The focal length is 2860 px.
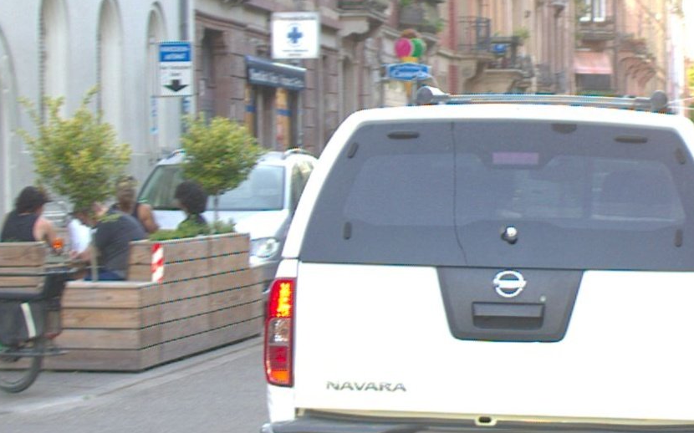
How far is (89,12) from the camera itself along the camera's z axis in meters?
35.3

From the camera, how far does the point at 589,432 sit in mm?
9741

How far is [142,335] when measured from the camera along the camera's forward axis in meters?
20.4

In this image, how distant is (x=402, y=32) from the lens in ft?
194

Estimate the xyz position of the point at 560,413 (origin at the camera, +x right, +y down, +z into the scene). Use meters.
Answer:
(0.72, 0.66, 9.70)

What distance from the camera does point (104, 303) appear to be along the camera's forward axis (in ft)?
67.0

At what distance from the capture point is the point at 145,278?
20.5 meters

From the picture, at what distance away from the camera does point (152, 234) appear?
22.5 metres

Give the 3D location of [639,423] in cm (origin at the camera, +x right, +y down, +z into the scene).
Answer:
(99, 70, 968)

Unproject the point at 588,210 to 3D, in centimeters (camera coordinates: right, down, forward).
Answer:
(94, -2, 1114)

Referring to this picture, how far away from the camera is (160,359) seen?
66.8 ft

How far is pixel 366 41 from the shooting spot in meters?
57.7

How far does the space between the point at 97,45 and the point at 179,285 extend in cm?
1479
